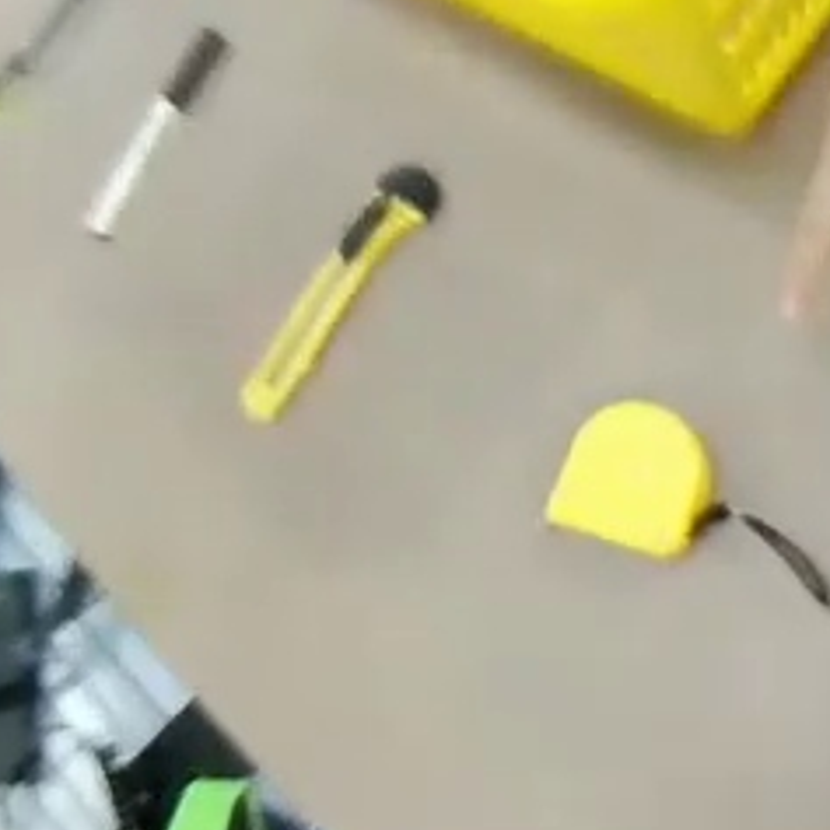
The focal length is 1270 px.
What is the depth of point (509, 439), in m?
0.56
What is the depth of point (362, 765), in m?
0.54
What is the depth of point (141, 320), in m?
0.66
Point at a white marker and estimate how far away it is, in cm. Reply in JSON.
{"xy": [180, 96], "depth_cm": 69.3}
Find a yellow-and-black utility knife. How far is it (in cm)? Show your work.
Pixel: (404, 201)
Edge pixels: (243, 408), (426, 173)
Size in pixels = √((426 - 243)² + (408 - 173)²) = 298 px
True size ≈ 14.5 cm
Depth = focal length · true size / size in pixels = 1270 · 14.5 / 298 = 61.8 cm
